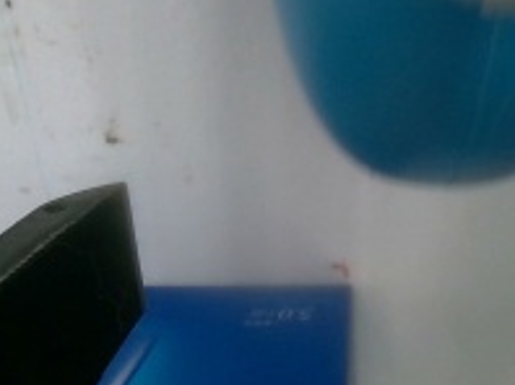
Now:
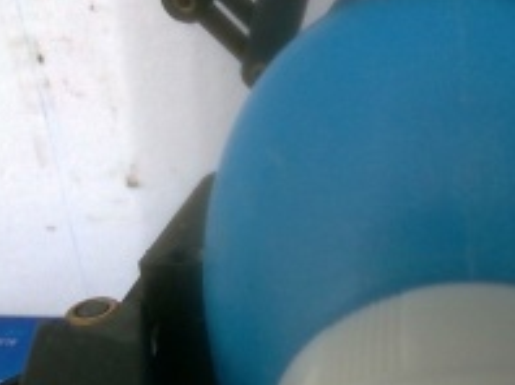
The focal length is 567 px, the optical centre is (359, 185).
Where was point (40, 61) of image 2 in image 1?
[8, 6]
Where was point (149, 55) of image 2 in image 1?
out of view
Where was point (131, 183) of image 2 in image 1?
[110, 139]
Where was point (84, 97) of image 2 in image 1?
[57, 45]
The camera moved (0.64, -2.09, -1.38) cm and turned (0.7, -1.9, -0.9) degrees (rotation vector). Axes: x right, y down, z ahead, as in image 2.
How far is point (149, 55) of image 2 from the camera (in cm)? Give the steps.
In image 1: out of view, so can't triangulate
Depth ≈ 27.8 cm
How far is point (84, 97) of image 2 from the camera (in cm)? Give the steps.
In image 1: (57, 45)
Lens distortion: small
Without the rotation = (57, 45) rotated by (-0.7, 1.9, 0.9) degrees = (84, 50)
Disparity in y = 50 − 97 = -47 px
Pixels from centre = 50 − 185 = -135 px
Depth = (focal length × move down − pixels from centre × move ahead) / disparity = (567 × (-2.09) − (-135) × (-1.38)) / (-47) = (-1185.03 − 186.3) / (-47) = -1371.33 / (-47) = 29.2 cm
